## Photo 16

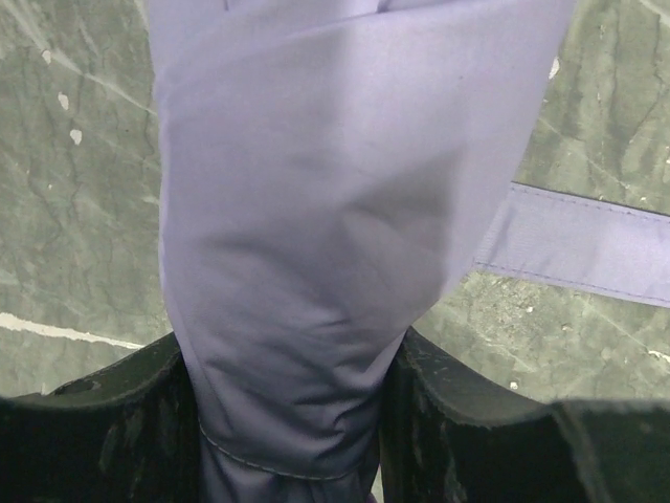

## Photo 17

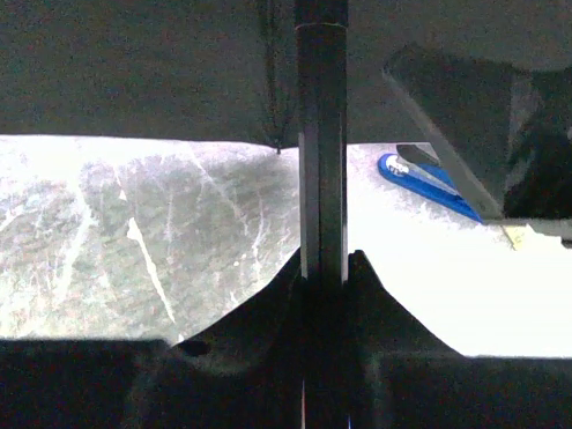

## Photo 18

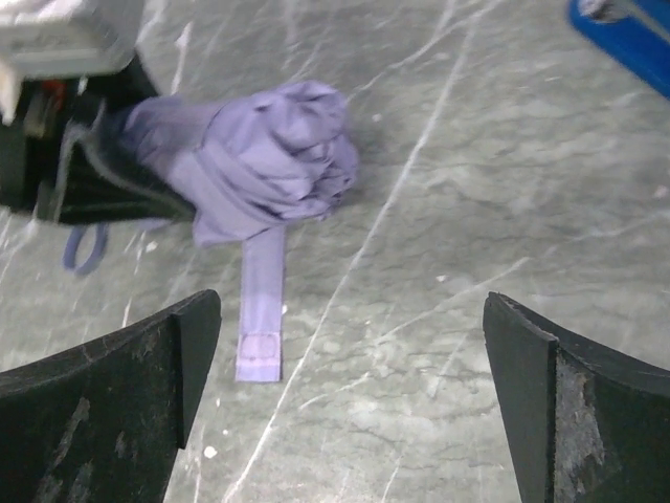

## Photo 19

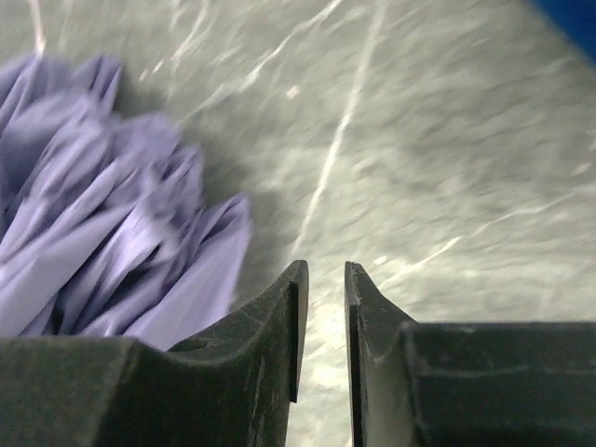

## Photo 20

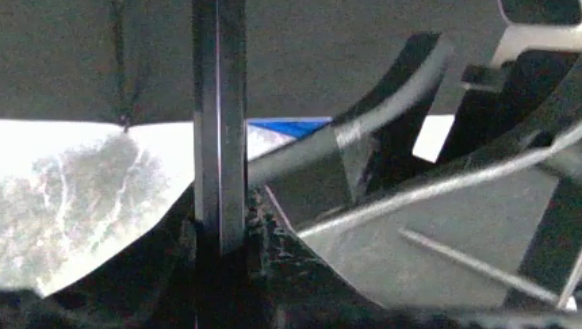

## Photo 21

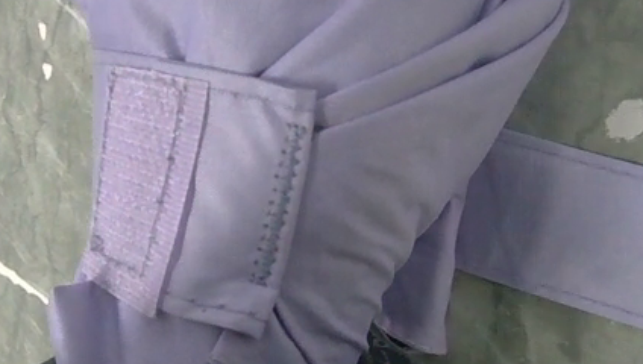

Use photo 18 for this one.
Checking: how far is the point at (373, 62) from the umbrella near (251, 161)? Around 122 millimeters
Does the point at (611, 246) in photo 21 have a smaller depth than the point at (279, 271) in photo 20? No
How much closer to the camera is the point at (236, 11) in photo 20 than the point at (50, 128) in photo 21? 89 millimeters
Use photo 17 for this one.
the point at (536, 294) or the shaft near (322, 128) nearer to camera The shaft near (322, 128)
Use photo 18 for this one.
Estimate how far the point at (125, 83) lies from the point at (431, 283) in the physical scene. Around 192 millimeters
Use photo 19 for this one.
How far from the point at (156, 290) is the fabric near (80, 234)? Around 40 millimeters
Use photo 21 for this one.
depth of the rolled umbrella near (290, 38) Around 74 millimeters
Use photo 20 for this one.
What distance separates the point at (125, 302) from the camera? Around 77 millimeters
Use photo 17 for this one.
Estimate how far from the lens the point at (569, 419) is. Around 30 millimeters
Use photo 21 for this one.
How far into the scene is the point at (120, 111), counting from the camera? Around 80 millimeters
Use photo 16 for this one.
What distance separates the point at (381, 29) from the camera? Around 66 millimeters
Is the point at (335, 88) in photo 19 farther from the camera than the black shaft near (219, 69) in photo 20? Yes
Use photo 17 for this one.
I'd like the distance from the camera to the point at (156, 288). Around 435 millimeters
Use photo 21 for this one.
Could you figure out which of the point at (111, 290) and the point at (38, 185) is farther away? The point at (38, 185)
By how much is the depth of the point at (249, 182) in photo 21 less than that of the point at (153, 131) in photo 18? 168 millimeters
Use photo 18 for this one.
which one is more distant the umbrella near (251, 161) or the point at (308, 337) The point at (308, 337)
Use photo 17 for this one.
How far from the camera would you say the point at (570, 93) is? Around 196 millimeters
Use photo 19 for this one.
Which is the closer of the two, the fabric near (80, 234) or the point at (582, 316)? The fabric near (80, 234)
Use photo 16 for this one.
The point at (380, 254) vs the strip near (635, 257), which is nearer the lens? The point at (380, 254)
